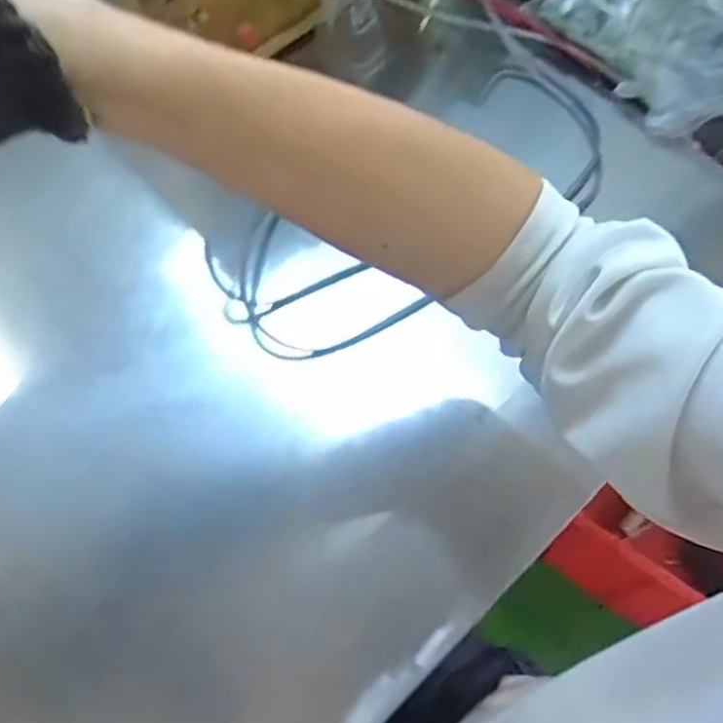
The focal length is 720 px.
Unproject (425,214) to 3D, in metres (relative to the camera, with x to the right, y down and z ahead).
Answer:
(0.027, -0.061, 0.298)

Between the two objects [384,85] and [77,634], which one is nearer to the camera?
[384,85]

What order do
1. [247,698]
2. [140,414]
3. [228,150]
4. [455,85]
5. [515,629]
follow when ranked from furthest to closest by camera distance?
1. [247,698]
2. [140,414]
3. [455,85]
4. [515,629]
5. [228,150]

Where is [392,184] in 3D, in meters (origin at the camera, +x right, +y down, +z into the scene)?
(0.012, -0.070, 0.286)

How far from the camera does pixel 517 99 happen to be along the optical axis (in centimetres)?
64.8

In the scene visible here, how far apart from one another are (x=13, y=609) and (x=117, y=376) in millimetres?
263

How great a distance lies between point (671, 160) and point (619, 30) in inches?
5.43

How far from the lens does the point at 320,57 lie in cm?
67.0

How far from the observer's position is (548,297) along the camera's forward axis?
1.026 feet

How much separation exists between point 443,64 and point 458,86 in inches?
0.91

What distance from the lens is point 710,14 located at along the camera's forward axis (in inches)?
24.80

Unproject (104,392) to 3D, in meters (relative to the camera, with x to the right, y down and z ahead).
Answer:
(-0.259, 0.031, 0.735)

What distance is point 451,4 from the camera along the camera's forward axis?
25.56 inches

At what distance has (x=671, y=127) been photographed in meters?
0.60

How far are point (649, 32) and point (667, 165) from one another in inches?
5.22

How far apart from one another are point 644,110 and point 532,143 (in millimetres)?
100

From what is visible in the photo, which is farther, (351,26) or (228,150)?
(351,26)

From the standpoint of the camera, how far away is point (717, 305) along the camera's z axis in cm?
27.5

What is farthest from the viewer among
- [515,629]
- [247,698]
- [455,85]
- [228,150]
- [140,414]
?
[247,698]

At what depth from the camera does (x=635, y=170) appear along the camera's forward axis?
606mm

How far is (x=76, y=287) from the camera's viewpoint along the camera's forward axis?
68.3 cm

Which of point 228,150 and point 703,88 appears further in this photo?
point 703,88

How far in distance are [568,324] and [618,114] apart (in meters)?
0.42
